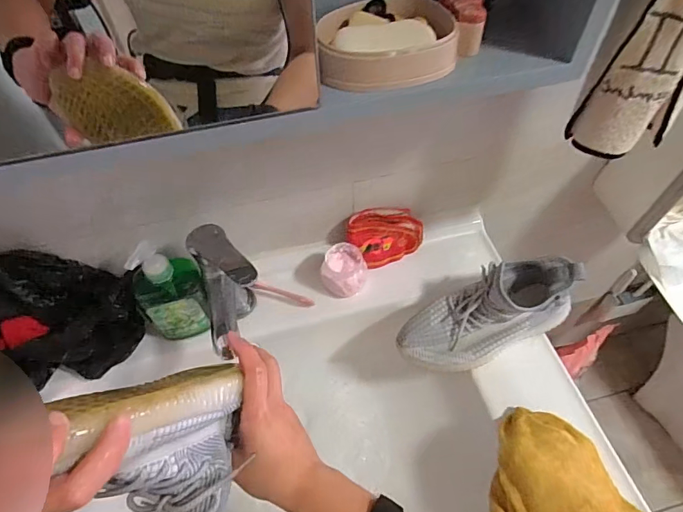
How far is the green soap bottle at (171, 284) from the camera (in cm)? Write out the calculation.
Opposite edges: (145, 241), (180, 339)
Physical span across the line of sight: about 13.1 cm
Span in pixels = sqrt((180 - 145)^2 + (339 - 241)^2) = 104 px
Focal length: about 430 px
Distance from the camera = focal length * physical span / span in pixels = 430 * 13.1 / 104 = 54.2 cm
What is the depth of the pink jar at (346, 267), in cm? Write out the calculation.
Opposite edges: (343, 242), (343, 298)
Physical span across the line of sight: about 8.2 cm
Span in pixels = 298 - 242 = 56 px
Distance from the camera = focal length * physical span / span in pixels = 430 * 8.2 / 56 = 63.0 cm
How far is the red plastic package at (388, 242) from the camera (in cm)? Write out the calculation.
Opposite edges: (345, 237), (423, 237)
Physical span across the line of sight: about 11.7 cm
Span in pixels = 423 - 345 = 78 px
Distance from the camera = focal length * physical span / span in pixels = 430 * 11.7 / 78 = 64.5 cm
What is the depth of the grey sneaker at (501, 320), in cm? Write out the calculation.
Opposite edges: (405, 355), (583, 265)
Physical span across the line of sight: about 25.7 cm
Span in pixels = sqrt((583 - 405)^2 + (355 - 265)^2) = 199 px
Distance from the camera = focal length * physical span / span in pixels = 430 * 25.7 / 199 = 55.5 cm
